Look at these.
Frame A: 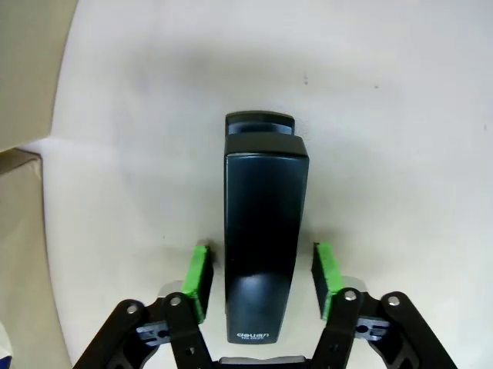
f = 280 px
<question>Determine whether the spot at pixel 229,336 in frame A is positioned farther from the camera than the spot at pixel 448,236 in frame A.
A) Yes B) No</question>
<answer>B</answer>
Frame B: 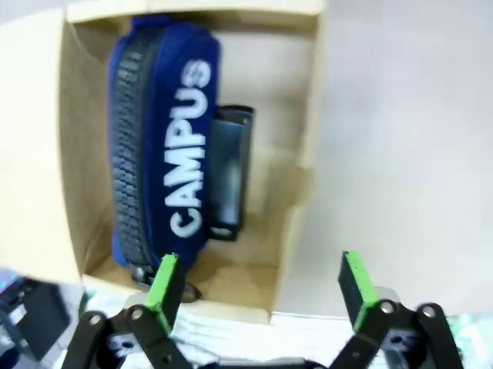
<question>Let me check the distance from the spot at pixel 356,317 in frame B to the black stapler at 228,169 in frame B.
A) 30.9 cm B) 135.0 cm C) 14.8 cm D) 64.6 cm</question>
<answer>C</answer>
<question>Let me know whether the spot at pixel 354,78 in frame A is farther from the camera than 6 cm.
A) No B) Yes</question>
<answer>B</answer>
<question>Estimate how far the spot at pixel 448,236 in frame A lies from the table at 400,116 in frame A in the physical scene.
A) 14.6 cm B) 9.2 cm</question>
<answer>B</answer>
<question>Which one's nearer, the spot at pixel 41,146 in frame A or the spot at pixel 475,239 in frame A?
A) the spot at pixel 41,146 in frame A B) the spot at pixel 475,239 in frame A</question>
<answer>A</answer>
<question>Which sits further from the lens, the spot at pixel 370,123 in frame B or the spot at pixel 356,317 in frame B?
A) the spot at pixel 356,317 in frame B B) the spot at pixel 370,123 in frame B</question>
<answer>B</answer>
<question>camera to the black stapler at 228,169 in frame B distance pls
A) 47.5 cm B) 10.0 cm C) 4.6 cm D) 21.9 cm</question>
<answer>D</answer>
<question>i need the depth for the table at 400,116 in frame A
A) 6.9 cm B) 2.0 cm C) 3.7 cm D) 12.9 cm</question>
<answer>D</answer>
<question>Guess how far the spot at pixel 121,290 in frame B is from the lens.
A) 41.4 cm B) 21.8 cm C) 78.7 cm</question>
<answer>B</answer>
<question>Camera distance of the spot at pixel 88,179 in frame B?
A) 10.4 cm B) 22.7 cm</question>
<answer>B</answer>
